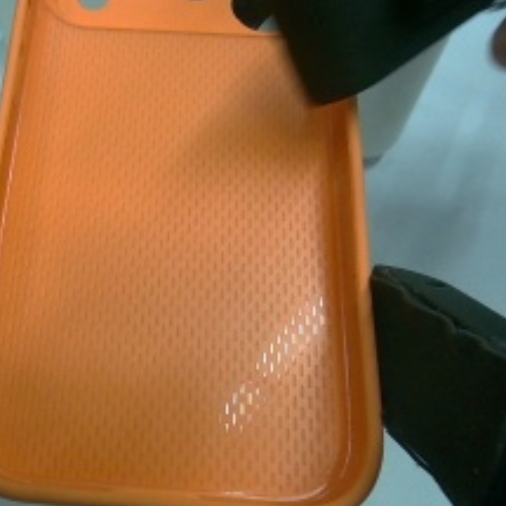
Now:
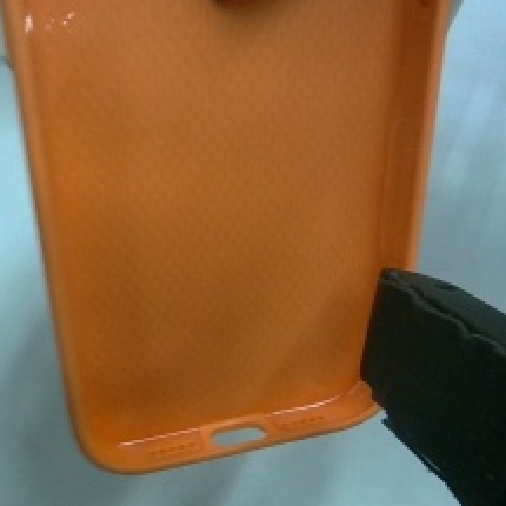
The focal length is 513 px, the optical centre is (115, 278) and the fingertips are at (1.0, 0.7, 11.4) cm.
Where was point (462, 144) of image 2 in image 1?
[455, 155]
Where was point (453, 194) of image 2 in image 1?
[446, 202]
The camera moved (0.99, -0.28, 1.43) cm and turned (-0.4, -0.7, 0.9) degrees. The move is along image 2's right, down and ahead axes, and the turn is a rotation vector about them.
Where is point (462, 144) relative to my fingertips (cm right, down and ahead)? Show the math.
In image 1: (455, 155)
Lens distortion: small
Corrected for the turn = (455, 155) rotated by (0.4, 0.7, -0.9) degrees = (463, 145)
Shift in x = 463 - 462 = 1 px, too small to triangulate
Depth by eye: about 26.4 cm
Right of the camera: about 18.1 cm
Down from the camera: about -7.0 cm
Offset = (right, down, depth) - fingertips = (18.1, -7.0, 26.4) - (1.0, 0.7, 11.4) = (17.1, -7.7, 15.0) cm
Between the fingers? no
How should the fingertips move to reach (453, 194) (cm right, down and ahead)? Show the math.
In image 1: (446, 202)
Lens distortion: small
Corrected for the turn = (446, 202) rotated by (0.4, 0.7, -0.9) degrees = (454, 192)
Shift in y = 192 - 194 = -2 px, too small to triangulate
Depth by eye: about 24.6 cm
Right of the camera: about 16.4 cm
Down from the camera: about -4.1 cm
Offset = (right, down, depth) - fingertips = (16.4, -4.1, 24.6) - (1.0, 0.7, 11.4) = (15.4, -4.8, 13.2) cm
Between the fingers? no
